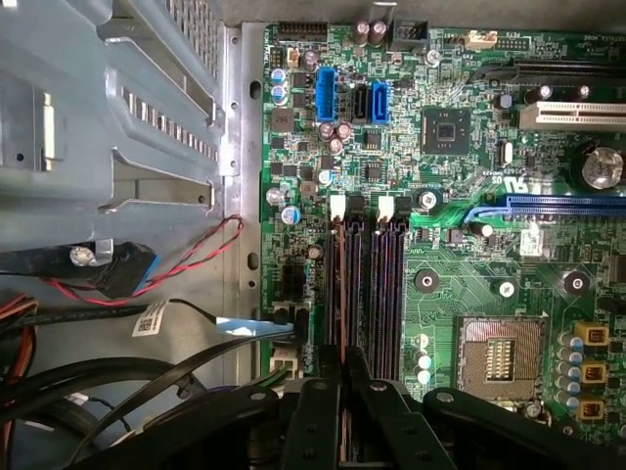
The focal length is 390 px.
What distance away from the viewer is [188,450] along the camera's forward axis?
0.083 meters

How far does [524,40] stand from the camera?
0.589 feet

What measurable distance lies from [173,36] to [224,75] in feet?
0.251

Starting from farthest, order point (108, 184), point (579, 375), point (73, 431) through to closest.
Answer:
point (579, 375)
point (73, 431)
point (108, 184)

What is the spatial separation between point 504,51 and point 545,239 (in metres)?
0.092

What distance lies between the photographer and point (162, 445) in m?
0.082

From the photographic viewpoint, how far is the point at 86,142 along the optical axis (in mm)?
69

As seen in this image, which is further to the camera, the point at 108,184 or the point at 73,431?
the point at 73,431

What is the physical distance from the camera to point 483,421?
0.304ft

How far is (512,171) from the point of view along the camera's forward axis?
184 mm

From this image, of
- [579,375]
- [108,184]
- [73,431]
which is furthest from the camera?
[579,375]

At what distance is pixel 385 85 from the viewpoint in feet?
0.566

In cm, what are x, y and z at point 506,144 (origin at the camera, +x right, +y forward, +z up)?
(9.1, 18.1, 4.5)

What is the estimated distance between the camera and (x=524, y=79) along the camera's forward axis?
0.177 metres

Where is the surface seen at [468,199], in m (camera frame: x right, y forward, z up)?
(0.074, 0.184, 0.019)

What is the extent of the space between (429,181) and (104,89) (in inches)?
5.69

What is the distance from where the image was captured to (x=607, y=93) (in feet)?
0.588

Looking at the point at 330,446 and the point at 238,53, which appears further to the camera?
the point at 238,53

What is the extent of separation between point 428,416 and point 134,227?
0.298 ft

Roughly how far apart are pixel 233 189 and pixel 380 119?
7.8cm

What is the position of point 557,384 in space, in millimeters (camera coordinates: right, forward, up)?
(122, 192, -73)

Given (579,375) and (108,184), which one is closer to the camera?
(108,184)

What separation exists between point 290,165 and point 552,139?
0.412ft
